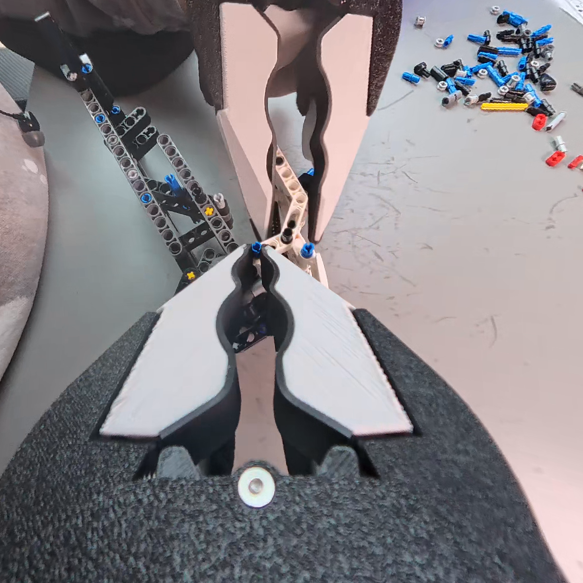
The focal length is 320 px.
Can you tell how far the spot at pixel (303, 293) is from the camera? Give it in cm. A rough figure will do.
10cm
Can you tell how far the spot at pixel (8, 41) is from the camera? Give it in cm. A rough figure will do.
25cm
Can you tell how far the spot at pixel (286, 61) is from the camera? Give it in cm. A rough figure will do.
17cm
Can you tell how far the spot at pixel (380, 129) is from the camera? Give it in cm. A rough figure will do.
27cm
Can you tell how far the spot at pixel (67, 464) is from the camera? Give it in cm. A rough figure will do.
6cm
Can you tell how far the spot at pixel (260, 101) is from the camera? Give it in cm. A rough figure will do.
14cm
